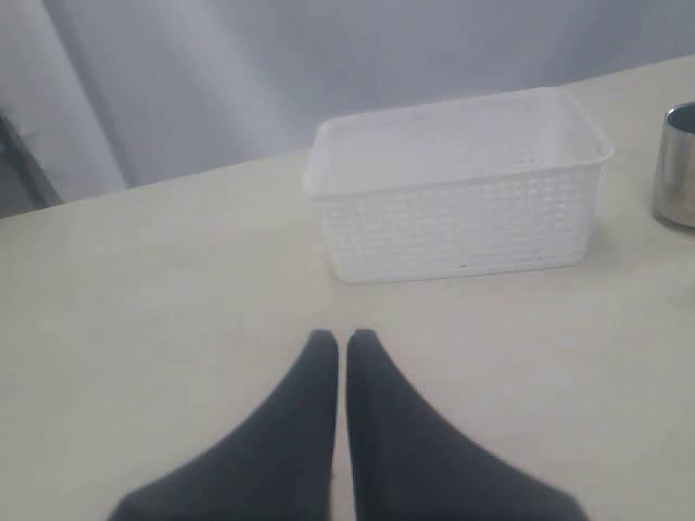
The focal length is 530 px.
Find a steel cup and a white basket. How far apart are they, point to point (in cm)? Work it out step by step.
Steel cup: pixel (677, 165), depth ≈ 39.0 cm
White basket: pixel (455, 195), depth ≈ 36.9 cm
Offset across the image ≈ 16.5 cm
Depth offset = 39.0 - 36.9 = 2.1 cm
Distance = √(offset across the image² + depth offset²) = √(16.5² + 2.1²) = 16.6 cm
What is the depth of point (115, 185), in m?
0.72
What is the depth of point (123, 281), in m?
0.50
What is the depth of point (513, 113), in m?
0.49
